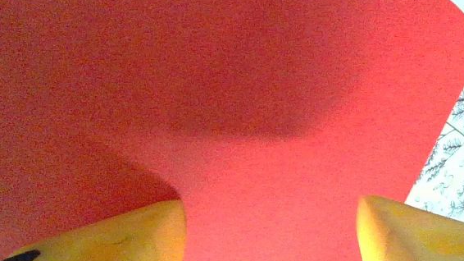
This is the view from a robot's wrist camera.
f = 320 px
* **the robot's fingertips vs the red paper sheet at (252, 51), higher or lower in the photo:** Lower.
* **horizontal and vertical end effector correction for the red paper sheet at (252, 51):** 1 centimetre to the left, 4 centimetres up.
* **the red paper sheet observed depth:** 9 centimetres.
